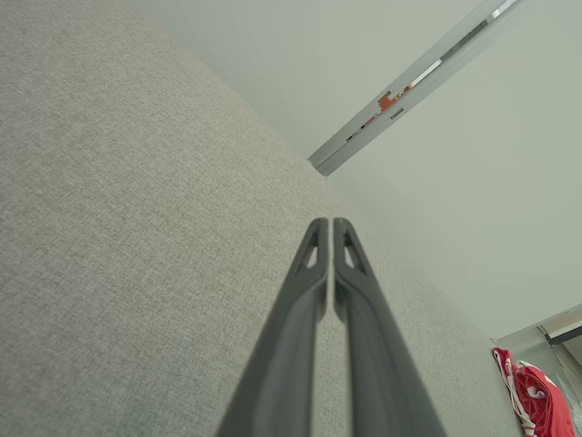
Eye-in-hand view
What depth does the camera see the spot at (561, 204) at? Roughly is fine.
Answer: 0.77 m
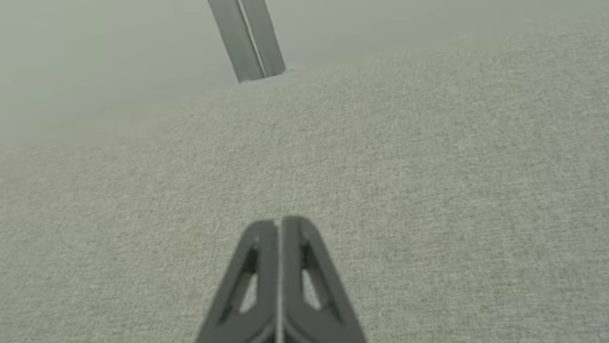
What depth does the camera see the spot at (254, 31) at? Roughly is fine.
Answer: 0.82 m
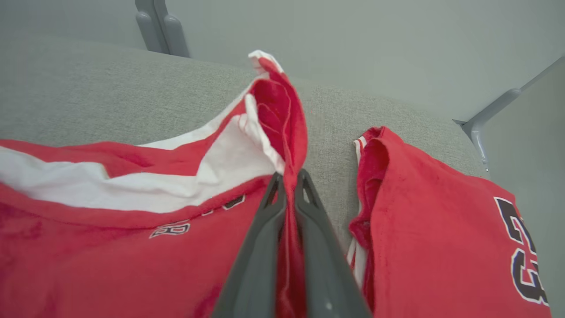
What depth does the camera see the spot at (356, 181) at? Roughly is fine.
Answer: 0.22 m
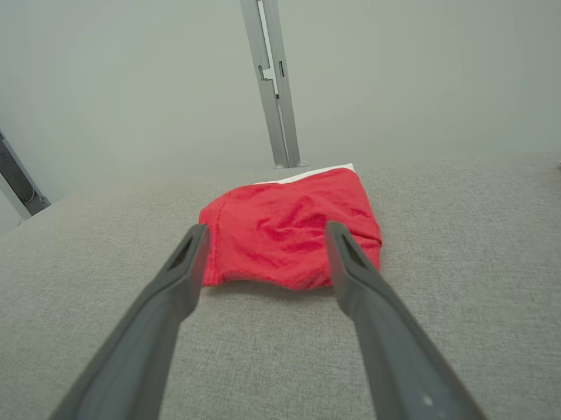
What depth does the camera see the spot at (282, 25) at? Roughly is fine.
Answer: 0.65 m
